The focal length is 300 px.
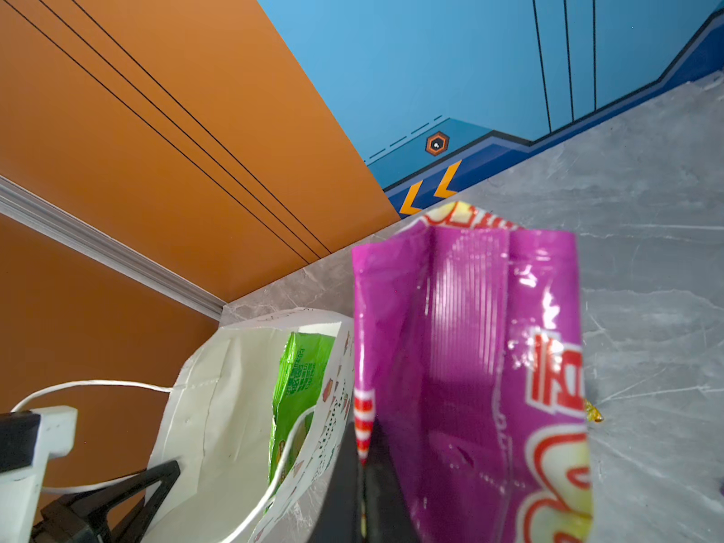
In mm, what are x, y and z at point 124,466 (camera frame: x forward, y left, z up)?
(638, 487, -375)

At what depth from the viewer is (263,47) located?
442 millimetres

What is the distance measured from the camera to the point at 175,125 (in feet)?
1.724

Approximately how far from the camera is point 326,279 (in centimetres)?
71.9

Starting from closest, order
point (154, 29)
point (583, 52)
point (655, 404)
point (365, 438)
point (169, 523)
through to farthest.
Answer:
point (365, 438), point (169, 523), point (655, 404), point (154, 29), point (583, 52)

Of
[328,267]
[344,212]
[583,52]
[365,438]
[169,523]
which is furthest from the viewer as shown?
[328,267]

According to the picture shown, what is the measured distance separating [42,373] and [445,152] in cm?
85.4

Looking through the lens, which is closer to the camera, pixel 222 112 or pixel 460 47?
pixel 460 47

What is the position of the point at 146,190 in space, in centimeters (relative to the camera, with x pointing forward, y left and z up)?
(62.1, 44.1, 15.5)

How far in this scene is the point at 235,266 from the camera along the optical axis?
811 mm

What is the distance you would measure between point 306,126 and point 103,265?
0.581 m

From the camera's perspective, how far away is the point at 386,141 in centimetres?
56.2

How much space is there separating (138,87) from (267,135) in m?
0.201

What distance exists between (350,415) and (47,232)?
74.5cm

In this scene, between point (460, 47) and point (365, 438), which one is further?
point (460, 47)

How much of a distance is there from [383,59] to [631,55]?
15.34 inches

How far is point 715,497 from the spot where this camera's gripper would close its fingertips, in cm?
40.3

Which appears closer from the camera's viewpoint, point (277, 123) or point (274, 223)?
point (277, 123)

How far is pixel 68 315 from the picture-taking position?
0.634m

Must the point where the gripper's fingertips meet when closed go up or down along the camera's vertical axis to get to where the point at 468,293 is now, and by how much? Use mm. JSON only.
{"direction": "up", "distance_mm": 42}

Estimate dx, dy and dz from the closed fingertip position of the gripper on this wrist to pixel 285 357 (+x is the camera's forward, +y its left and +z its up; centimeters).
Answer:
(22.1, 7.8, -3.5)

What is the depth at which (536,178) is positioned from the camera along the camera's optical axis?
1.794ft

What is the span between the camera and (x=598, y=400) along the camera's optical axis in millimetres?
359

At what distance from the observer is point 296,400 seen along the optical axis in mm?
315

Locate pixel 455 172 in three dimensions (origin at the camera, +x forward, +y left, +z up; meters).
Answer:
(0.617, -0.191, 0.190)

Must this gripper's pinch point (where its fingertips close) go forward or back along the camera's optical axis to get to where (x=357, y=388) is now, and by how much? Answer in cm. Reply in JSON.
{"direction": "back", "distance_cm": 1.7}

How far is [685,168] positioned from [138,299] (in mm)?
1080
